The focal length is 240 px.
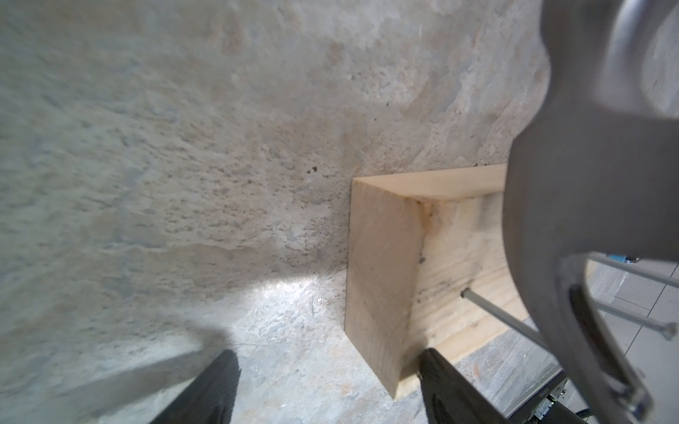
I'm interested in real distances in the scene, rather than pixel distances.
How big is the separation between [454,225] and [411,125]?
0.163 ft

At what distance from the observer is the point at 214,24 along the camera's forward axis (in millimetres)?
63

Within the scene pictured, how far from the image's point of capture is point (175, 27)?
0.060 m

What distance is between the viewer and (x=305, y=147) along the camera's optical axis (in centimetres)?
8.5

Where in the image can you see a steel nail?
[492,308]

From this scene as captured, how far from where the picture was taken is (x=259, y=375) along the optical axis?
107mm

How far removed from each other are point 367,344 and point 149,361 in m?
0.083

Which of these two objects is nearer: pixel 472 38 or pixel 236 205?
pixel 236 205

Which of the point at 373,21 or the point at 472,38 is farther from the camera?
the point at 472,38

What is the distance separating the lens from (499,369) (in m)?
0.267

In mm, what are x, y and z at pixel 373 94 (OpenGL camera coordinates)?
(17, 46, -91)

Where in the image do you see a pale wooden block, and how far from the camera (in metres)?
(382,279), 0.090 metres

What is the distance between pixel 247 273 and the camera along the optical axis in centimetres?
9.0

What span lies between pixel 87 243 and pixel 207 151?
0.039 metres

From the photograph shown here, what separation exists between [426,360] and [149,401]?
0.103 m

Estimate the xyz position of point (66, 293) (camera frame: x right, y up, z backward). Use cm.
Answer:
(-7.3, -1.8, -6.6)

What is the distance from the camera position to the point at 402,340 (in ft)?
0.277

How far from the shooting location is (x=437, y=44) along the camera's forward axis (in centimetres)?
9.7
